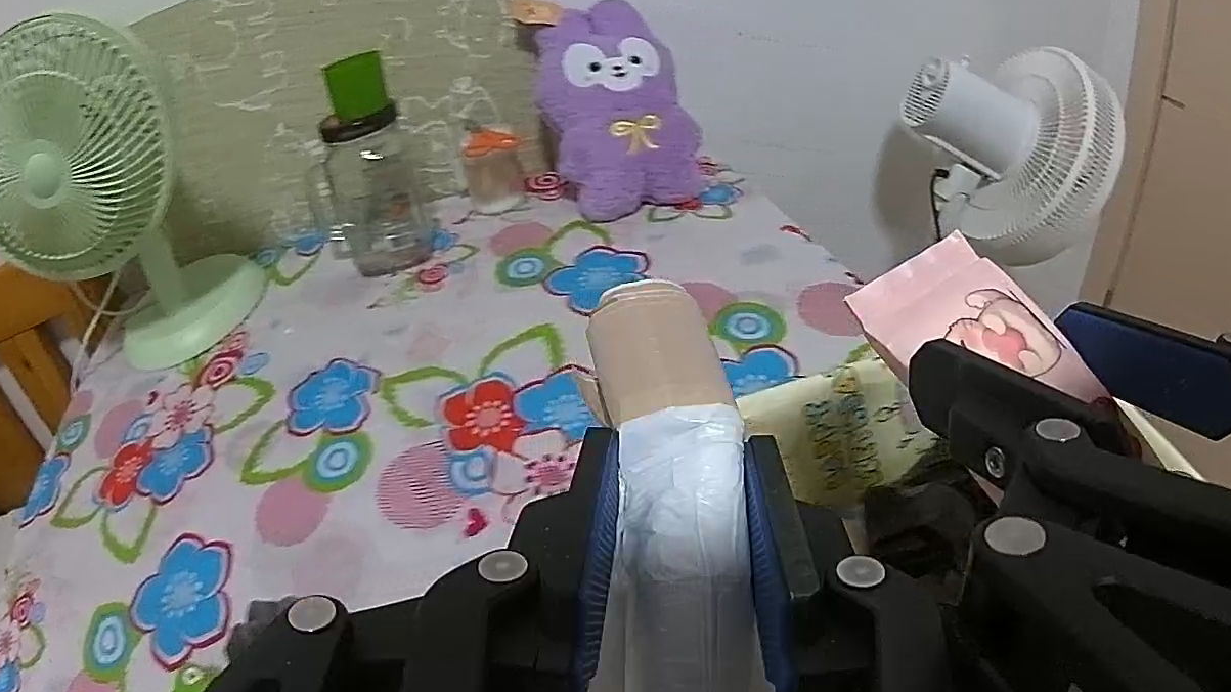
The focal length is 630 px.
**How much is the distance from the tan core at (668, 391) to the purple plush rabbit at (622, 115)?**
roughly 467 millimeters

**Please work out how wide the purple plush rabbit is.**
roughly 126 millimeters

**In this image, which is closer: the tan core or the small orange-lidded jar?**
the tan core

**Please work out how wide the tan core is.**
roughly 25 millimeters

